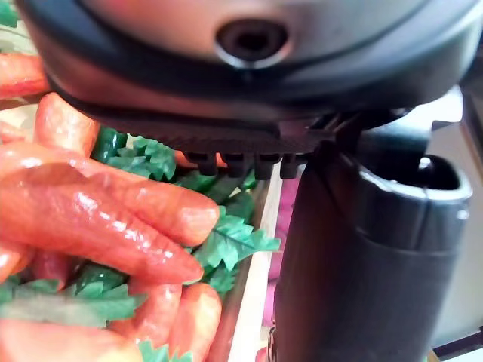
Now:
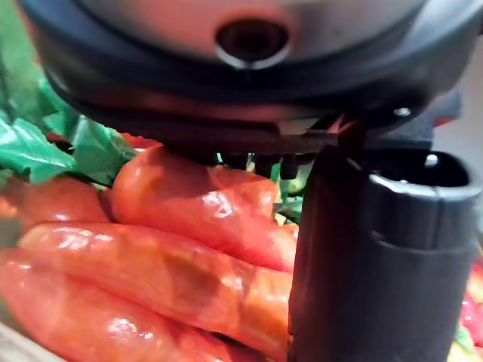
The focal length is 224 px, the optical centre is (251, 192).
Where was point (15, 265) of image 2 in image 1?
out of view
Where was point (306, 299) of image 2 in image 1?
on the gripper
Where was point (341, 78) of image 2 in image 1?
on the gripper
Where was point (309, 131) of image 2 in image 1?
on the gripper
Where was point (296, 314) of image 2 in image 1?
on the gripper
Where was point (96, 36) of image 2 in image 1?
on the gripper
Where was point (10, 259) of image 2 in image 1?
out of view
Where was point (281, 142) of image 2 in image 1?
on the gripper
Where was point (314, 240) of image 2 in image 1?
on the gripper
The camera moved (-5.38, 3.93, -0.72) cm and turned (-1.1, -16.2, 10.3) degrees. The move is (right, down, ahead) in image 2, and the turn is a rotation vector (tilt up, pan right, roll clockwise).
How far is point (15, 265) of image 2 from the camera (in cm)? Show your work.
In image 1: out of view, so can't triangulate
Estimated depth ≈ 7.6 cm
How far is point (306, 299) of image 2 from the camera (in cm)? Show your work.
In image 1: it moves with the camera, so can't triangulate
Estimated depth ≈ 7.0 cm
